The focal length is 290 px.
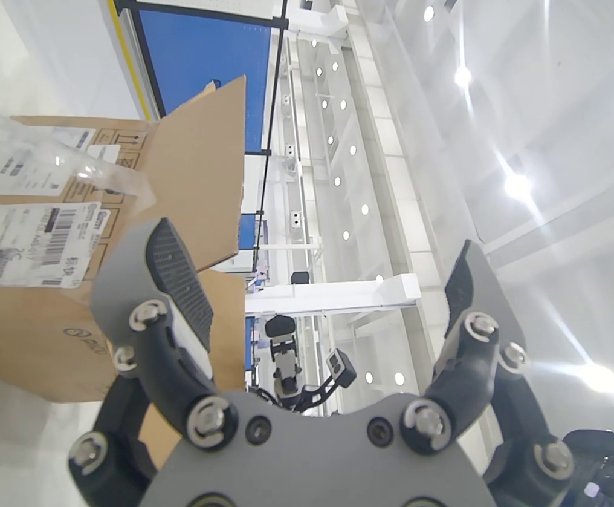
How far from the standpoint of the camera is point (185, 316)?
9.4 centimetres

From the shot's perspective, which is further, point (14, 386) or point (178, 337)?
point (14, 386)

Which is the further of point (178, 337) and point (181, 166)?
point (181, 166)

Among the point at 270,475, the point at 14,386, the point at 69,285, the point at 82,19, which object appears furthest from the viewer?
the point at 82,19

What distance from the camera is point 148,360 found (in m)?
0.075

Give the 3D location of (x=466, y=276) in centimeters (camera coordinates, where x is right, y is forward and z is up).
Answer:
(5.7, 10.1, -0.8)

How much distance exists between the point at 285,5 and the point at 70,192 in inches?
92.25

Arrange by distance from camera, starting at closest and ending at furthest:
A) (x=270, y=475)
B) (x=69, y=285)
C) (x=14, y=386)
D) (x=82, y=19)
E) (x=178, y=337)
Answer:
(x=270, y=475), (x=178, y=337), (x=69, y=285), (x=14, y=386), (x=82, y=19)

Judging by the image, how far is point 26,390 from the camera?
0.342 m

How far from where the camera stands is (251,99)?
8.383 ft

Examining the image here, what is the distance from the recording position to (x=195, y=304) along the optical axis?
106 mm

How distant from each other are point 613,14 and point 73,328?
463.9cm

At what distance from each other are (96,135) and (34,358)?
0.730ft

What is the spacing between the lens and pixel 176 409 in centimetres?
6.9

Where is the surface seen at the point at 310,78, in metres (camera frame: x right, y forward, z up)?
(0.099, 7.642, 4.899)

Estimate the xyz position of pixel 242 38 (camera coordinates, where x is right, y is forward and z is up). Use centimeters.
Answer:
(-50.4, 204.5, 163.5)

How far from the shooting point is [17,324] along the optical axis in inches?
8.25

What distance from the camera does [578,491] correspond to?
0.389 metres

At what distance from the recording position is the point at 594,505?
1.174 feet

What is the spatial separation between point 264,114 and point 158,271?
2980 mm

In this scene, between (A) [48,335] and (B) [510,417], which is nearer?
(B) [510,417]

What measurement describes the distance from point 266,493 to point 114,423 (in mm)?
47

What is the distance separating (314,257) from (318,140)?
319.8cm
